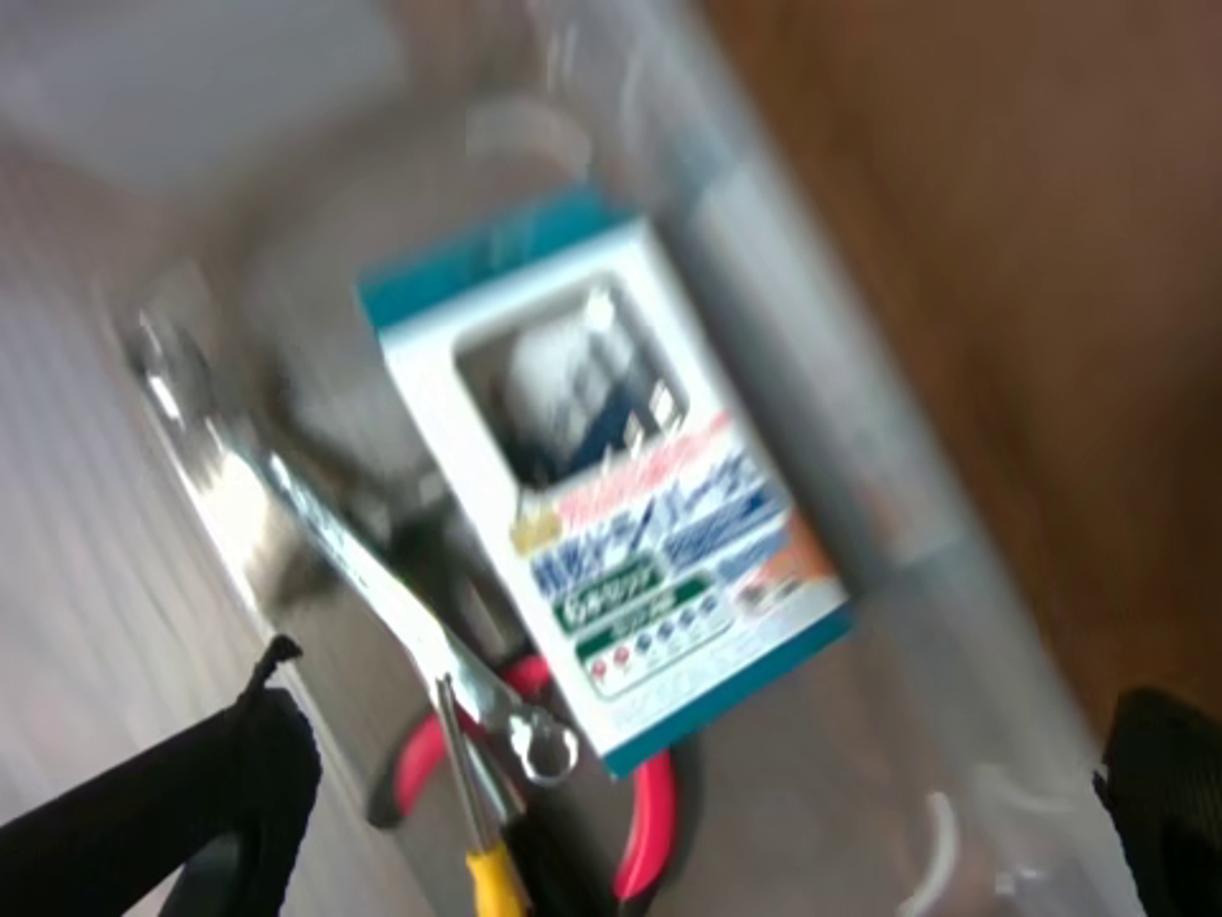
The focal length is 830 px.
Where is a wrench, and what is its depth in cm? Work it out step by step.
Position in the image: (164, 355)
Edges: (132, 336), (562, 778)
Span in the image = sqrt((562 - 132)^2 + (778 - 336)^2) = 617 px
True span ≈ 18.0 cm
Distance = focal length * true span / span in the image = 830 * 18.0 / 617 = 24.2 cm
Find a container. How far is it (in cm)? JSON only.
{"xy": [215, 151], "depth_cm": 24.4}
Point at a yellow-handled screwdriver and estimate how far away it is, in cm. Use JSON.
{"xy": [492, 869], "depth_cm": 22.0}
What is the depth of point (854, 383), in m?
0.249
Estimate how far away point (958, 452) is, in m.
0.250
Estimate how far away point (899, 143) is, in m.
0.250
